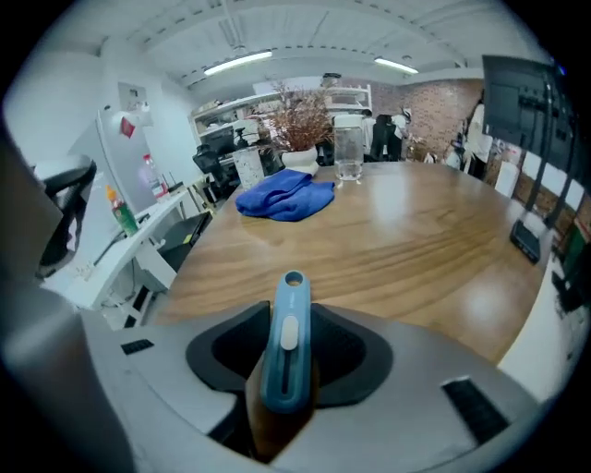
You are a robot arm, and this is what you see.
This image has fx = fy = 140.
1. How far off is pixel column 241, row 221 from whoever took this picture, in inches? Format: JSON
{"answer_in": 10}
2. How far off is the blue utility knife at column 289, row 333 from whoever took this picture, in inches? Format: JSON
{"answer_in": 4}
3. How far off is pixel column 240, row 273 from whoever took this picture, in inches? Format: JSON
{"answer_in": 6}
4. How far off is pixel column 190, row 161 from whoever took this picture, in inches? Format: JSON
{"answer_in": 84}
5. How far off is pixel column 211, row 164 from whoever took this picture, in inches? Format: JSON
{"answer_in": 79}
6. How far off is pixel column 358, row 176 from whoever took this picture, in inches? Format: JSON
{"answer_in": 13}
